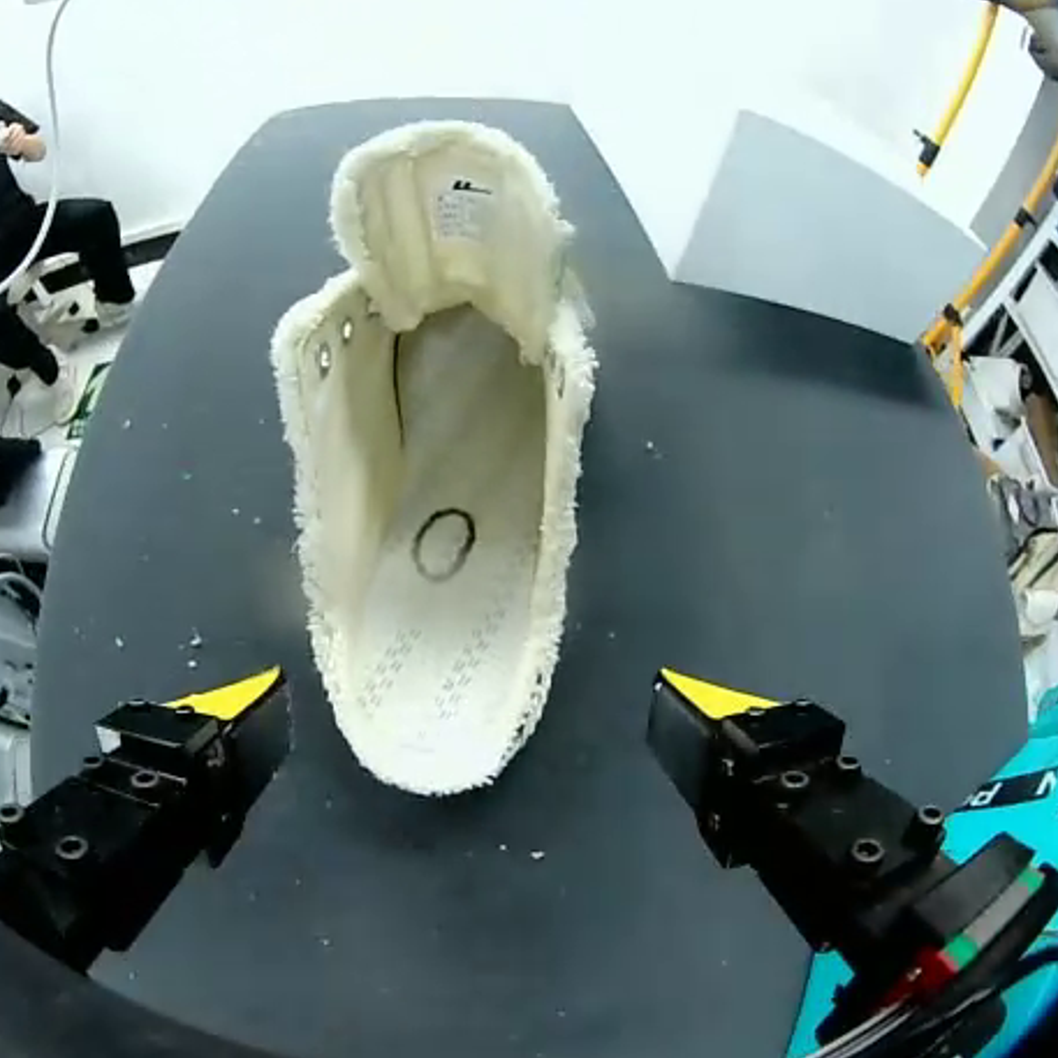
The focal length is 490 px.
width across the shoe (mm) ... 81
